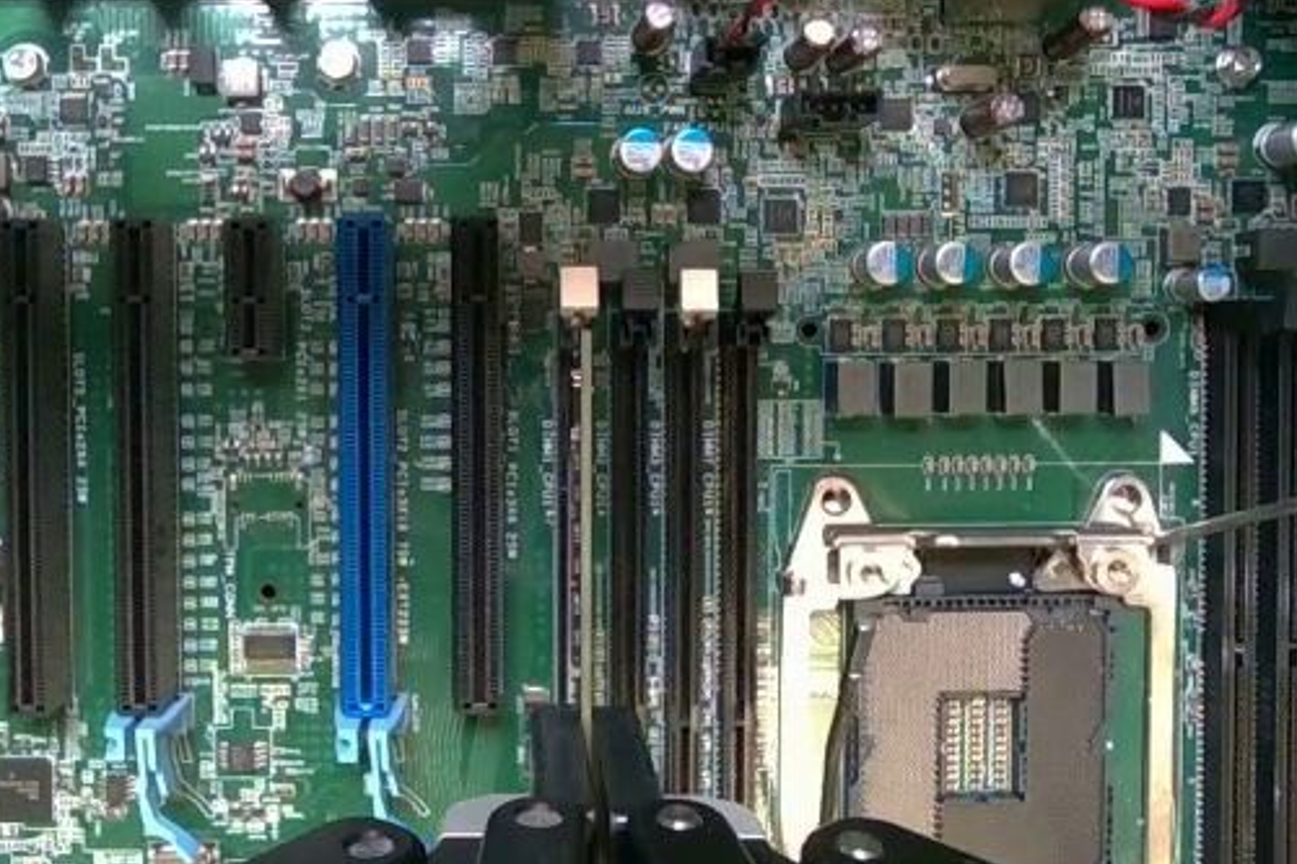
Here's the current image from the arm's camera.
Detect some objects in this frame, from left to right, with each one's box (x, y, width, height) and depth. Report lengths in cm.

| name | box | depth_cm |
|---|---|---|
| black PCIe slot | [0, 221, 73, 493] | 18.5 |
| black PCIe slot | [112, 221, 70, 493] | 18.3 |
| black RAM slot | [223, 218, 65, 145] | 18.4 |
| blue PCIe slot | [337, 215, 57, 545] | 18.5 |
| black PCIe slot | [451, 218, 55, 498] | 18.9 |
| black PCIe slot | [607, 314, 47, 397] | 19.2 |
| black PCIe slot | [661, 322, 45, 469] | 19.2 |
| black PCIe slot | [719, 319, 46, 485] | 19.0 |
| silver capacitor | [783, 18, 55, 55] | 18.1 |
| silver capacitor | [851, 239, 59, 52] | 18.5 |
| silver capacitor | [916, 239, 59, 52] | 18.6 |
| silver capacitor | [960, 93, 65, 47] | 18.4 |
| silver capacitor | [988, 241, 60, 50] | 18.6 |
| silver capacitor | [1064, 241, 64, 50] | 18.6 |

